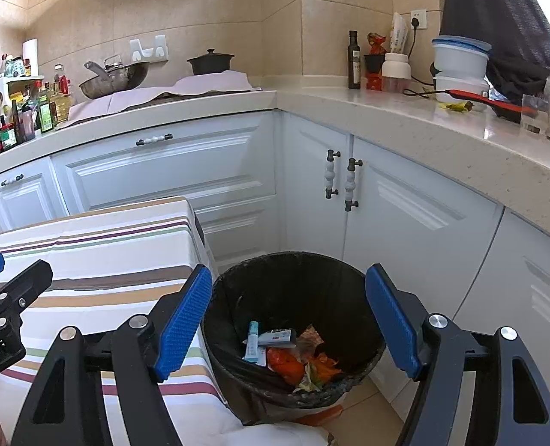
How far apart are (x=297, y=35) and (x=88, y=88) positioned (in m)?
0.829

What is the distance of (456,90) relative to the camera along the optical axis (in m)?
0.496

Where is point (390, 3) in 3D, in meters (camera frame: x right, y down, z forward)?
(0.484, -0.931, 0.755)

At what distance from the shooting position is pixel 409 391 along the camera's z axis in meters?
0.471

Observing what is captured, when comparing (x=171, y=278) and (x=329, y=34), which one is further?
(x=329, y=34)

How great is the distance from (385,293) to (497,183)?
23.6 cm

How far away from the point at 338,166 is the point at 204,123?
44.6cm

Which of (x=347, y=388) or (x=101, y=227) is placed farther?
(x=101, y=227)

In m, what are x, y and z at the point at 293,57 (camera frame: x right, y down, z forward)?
(0.062, -0.629, 0.868)

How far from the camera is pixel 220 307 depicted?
41.5cm

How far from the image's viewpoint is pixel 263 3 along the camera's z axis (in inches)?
38.88

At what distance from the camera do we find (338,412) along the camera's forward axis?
578 millimetres

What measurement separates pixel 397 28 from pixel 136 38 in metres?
1.187

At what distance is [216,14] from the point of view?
0.992 metres

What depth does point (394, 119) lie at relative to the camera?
0.341 metres

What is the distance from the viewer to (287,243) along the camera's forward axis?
3.611ft

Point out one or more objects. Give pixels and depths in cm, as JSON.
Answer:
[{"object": "black-lined trash bin", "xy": [332, 281], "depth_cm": 45.4}, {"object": "white packet", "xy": [276, 337], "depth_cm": 43.7}, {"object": "small tube", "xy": [252, 341], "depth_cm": 44.3}, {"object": "beige counter", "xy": [439, 127], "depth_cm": 26.6}]
